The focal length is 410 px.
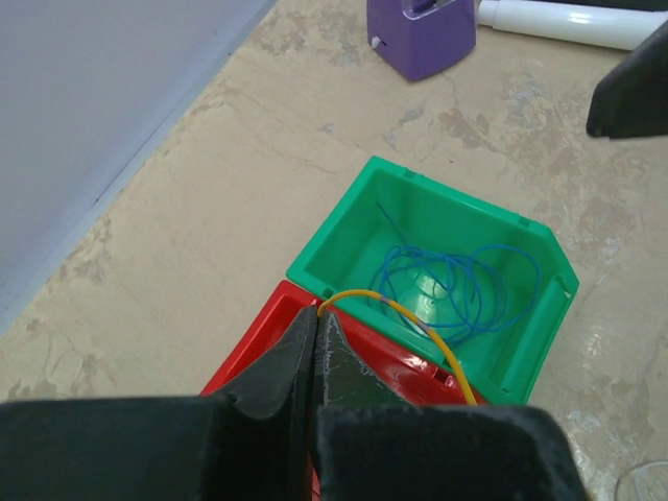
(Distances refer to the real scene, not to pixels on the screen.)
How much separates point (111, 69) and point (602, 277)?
520 millimetres

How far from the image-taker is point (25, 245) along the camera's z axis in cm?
41.3

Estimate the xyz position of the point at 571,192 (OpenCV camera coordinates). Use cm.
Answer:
(21.2, -5.6, 37.1)

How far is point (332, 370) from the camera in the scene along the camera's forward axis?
91 millimetres

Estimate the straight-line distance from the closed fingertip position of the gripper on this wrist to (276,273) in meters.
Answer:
0.234

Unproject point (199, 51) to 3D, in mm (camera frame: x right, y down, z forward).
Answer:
(-182, -262, 522)

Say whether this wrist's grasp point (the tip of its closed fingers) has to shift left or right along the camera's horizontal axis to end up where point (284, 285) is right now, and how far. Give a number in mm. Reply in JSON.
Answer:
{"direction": "left", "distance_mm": 31}

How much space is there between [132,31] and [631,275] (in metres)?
0.543

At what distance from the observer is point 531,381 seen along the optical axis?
27.5 centimetres

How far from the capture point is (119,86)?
445mm

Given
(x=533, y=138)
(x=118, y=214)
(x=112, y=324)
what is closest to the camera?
(x=112, y=324)

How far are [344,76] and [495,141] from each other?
0.192 m

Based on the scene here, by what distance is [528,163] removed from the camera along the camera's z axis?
391mm

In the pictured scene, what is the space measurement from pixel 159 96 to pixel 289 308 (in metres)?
0.361

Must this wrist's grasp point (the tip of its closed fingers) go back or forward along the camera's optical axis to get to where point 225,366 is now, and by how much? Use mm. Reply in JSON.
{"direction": "forward", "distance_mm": 115}

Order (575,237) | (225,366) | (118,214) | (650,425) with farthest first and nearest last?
(118,214) > (575,237) > (650,425) > (225,366)

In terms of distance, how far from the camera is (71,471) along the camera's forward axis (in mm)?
31

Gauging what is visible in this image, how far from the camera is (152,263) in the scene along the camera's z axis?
15.80 inches

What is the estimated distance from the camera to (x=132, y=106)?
0.466 meters

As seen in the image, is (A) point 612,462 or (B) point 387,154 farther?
(B) point 387,154

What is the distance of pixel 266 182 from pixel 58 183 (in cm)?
21.9

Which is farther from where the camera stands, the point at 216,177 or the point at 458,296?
the point at 216,177

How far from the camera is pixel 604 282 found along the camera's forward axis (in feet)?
1.086

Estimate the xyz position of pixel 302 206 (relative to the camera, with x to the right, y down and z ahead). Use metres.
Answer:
(-0.038, -0.047, 0.406)

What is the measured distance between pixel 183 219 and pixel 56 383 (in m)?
0.186

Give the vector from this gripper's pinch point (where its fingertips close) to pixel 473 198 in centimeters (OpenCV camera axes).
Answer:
(10.4, -6.4, 14.5)
